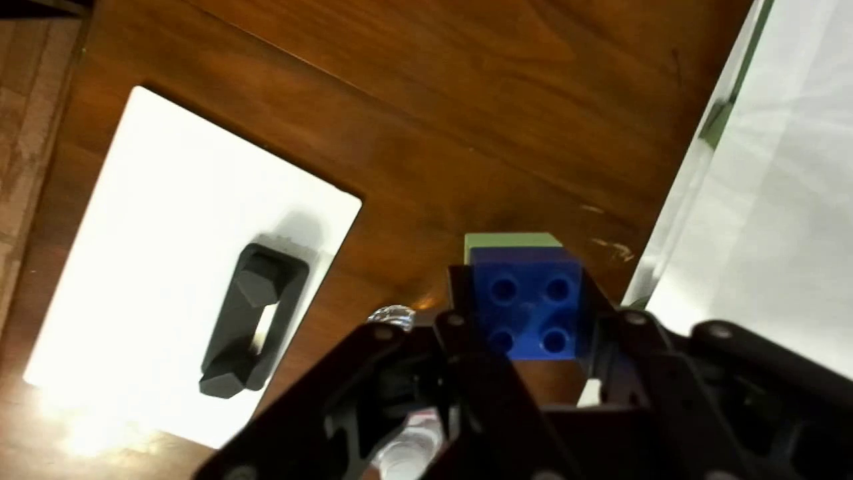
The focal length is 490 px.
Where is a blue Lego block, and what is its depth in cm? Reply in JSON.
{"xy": [528, 277], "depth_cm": 14.3}
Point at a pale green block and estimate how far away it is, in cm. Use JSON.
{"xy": [522, 241], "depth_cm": 17.2}
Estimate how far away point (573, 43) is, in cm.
42.4
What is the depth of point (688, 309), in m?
0.418
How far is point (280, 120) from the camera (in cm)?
41.6
